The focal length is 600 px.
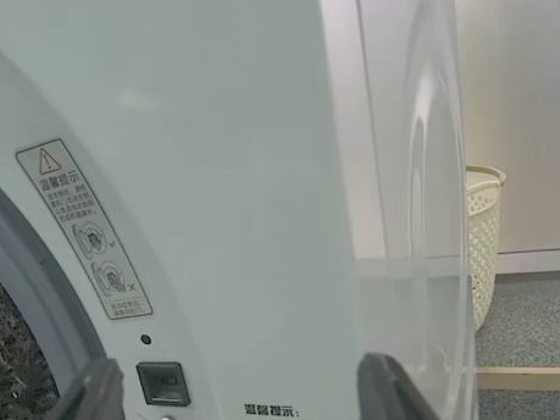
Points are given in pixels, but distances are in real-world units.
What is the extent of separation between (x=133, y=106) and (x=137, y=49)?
1.9 centimetres

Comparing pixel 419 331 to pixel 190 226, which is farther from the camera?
pixel 419 331

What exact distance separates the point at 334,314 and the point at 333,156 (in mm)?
56

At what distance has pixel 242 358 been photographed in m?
0.230

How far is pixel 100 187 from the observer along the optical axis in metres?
0.244

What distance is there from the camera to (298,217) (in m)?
0.207

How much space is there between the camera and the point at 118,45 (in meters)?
0.209

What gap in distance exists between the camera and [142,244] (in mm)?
248

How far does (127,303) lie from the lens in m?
0.262

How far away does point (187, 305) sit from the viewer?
0.232m

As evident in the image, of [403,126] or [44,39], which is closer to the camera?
[44,39]

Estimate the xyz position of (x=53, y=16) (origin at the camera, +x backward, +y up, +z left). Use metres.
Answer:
(-0.213, 0.067, 0.080)

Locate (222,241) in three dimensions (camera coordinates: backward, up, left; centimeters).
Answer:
(-21.8, -1.2, 2.2)

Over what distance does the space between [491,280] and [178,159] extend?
883 mm

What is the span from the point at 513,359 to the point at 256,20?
0.862m

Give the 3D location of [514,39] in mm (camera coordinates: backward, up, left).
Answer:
(-1074, 282, -389)

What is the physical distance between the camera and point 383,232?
23.5 cm

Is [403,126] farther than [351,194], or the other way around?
[403,126]

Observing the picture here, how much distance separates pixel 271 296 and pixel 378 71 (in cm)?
9.6

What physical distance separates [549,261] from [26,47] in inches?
43.22

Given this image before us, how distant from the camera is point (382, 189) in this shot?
23.8 cm
